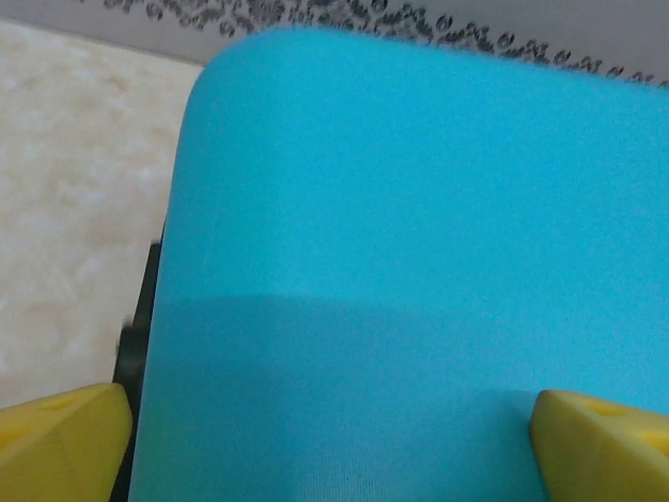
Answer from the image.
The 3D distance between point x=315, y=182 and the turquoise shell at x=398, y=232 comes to 1.0 inches.
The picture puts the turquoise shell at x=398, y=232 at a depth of 4.3 inches.
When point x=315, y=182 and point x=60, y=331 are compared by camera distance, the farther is point x=60, y=331.
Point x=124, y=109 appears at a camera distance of 13.7 inches.
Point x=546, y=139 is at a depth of 5.1 inches.
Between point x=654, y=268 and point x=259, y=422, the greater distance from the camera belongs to point x=654, y=268.
